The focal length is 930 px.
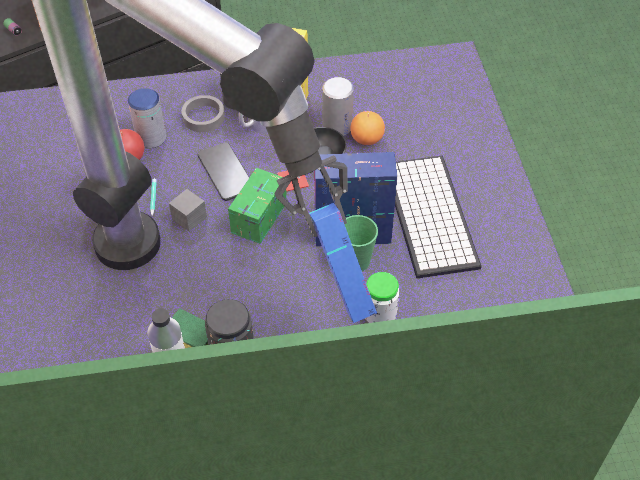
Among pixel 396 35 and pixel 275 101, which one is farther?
pixel 396 35

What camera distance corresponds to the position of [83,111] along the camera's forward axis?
59.85 inches

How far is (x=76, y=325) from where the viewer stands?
1.744m

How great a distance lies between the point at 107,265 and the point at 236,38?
26.30 inches

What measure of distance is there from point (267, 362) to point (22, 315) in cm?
67.8

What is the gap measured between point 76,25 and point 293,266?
65.3 cm

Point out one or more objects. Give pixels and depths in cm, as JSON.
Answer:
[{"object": "jar", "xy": [383, 296], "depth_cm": 166.3}, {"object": "box", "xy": [343, 262], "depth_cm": 149.3}]

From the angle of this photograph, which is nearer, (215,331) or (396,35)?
(215,331)

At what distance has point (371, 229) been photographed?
1783 millimetres

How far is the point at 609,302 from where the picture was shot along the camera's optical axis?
1.310m

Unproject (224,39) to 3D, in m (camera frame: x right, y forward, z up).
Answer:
(-0.136, 1.321, 0.286)

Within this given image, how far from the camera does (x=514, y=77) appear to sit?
11.333 ft

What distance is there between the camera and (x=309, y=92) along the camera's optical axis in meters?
2.134

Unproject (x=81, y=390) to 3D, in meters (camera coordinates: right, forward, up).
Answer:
(-0.327, 1.271, -0.206)

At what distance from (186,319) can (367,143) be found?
57.8 cm

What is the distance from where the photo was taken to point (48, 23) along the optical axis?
54.43 inches

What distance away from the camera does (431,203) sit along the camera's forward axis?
1.904m

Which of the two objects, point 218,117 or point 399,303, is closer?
point 399,303
